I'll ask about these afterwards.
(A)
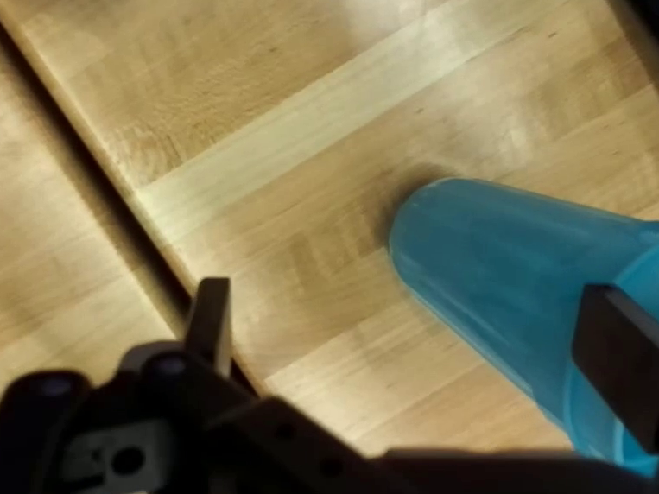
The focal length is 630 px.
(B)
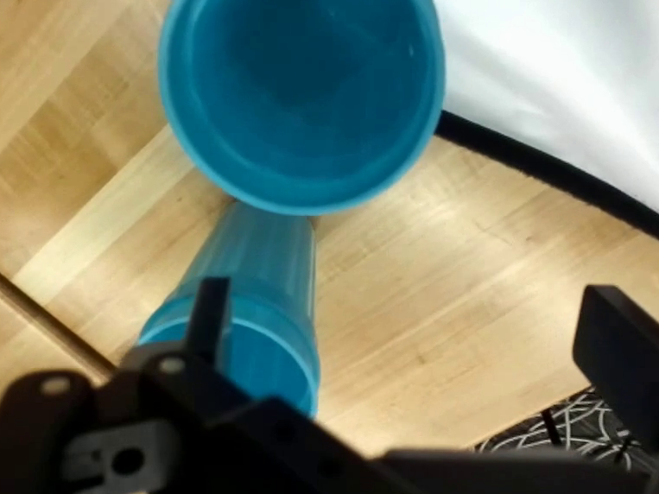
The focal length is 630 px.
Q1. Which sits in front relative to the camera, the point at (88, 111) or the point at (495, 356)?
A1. The point at (88, 111).

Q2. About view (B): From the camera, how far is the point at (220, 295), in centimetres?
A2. About 14.0 centimeters.

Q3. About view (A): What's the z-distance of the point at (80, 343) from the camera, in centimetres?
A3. Roughly 27.5 centimeters from the viewpoint.

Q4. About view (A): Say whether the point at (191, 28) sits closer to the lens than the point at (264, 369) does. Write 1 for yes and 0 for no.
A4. 1

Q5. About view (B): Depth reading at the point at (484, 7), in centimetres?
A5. It's about 28.6 centimeters away.

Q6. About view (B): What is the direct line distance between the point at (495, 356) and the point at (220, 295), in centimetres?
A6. Straight line: 28.0 centimeters.

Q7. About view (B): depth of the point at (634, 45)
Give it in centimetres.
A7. Roughly 29.1 centimeters from the viewpoint.

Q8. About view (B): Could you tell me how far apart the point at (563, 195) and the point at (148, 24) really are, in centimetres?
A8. Looks like 22.5 centimeters.

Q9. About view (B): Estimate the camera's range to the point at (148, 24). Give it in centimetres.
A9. I'd estimate 29.9 centimeters.

